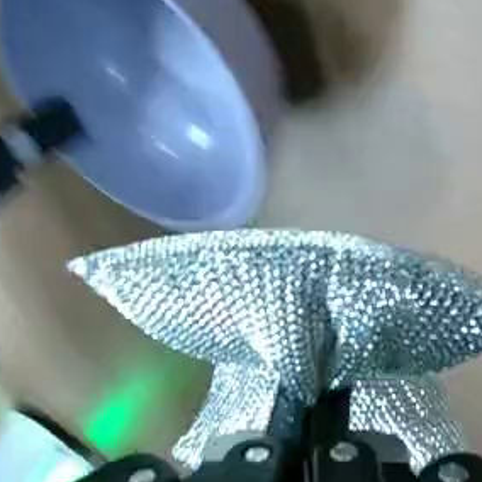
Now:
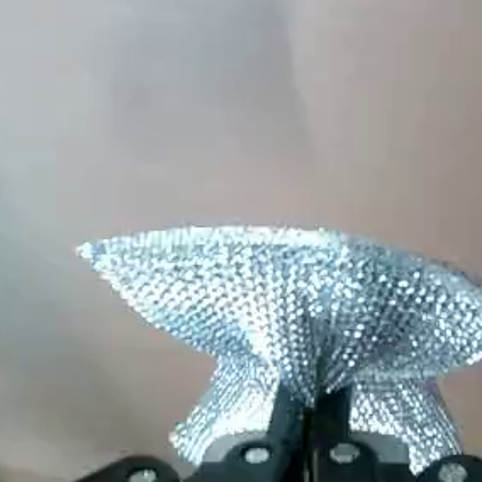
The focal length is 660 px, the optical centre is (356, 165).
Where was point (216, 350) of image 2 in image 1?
moved
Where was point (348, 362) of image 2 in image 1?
moved
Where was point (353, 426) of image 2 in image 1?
moved
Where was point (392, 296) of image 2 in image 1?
moved
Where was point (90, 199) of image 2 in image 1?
out of view
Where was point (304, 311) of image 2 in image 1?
moved
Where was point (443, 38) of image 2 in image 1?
out of view
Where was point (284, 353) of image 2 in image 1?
moved
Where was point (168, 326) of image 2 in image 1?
moved
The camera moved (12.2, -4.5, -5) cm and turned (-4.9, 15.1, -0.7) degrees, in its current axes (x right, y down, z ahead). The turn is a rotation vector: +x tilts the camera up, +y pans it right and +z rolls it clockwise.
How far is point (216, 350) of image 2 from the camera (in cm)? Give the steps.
Same point in image 1: it moved, so can't triangulate
Estimated depth: about 14.2 cm
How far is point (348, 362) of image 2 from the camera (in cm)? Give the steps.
Same point in image 1: it moved, so can't triangulate
Estimated depth: about 13.4 cm
